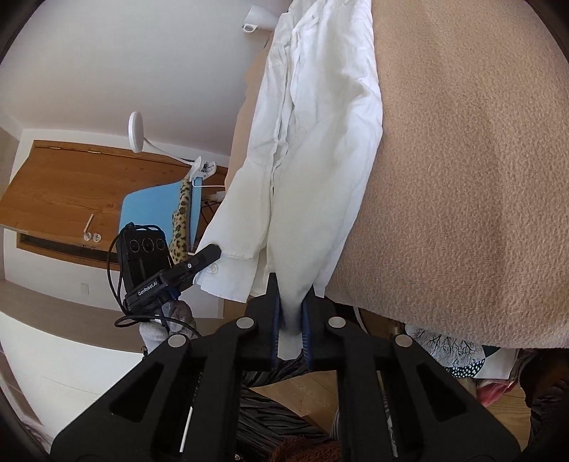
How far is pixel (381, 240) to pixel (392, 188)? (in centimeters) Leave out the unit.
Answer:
3.2
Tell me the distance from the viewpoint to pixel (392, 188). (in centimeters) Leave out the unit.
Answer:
11.6
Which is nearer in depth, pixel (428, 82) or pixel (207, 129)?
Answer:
pixel (428, 82)
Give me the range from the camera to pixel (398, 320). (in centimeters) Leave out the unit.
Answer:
10.2
